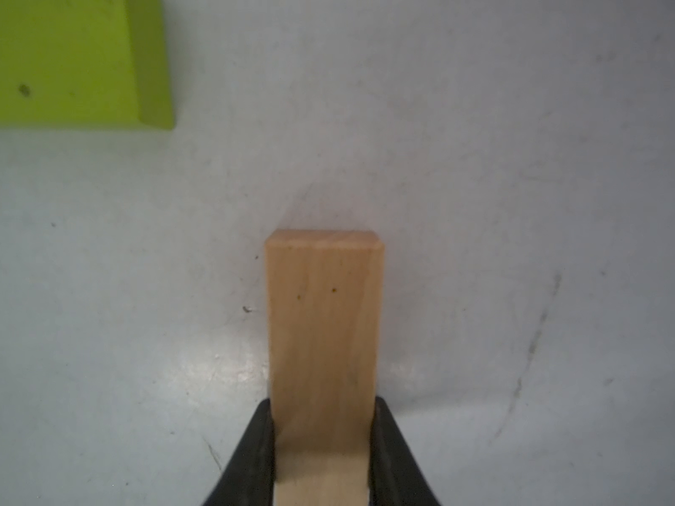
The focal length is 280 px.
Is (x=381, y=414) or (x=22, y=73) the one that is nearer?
(x=22, y=73)

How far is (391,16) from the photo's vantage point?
0.068 meters

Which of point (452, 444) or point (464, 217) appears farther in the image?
point (452, 444)

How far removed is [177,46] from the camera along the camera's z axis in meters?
0.066

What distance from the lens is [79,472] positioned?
0.334 feet

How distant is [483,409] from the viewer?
9.9cm

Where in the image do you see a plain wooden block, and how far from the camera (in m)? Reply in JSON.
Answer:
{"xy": [325, 316], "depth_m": 0.073}

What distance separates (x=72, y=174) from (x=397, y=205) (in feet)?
0.294

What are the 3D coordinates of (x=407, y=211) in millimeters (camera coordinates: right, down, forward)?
(19, -11, 80)

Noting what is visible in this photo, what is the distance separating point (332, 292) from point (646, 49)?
93 millimetres

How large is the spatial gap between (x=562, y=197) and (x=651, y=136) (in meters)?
0.024

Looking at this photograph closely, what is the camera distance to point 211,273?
3.25 inches

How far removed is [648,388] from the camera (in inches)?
3.85

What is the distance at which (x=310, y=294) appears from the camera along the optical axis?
0.071 metres

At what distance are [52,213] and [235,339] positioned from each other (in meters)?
0.062

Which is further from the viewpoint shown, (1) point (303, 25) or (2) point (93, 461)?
(2) point (93, 461)

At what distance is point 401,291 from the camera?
0.285 feet

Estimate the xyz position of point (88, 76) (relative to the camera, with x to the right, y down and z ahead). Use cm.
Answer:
(-5.3, -3.5, 5.7)
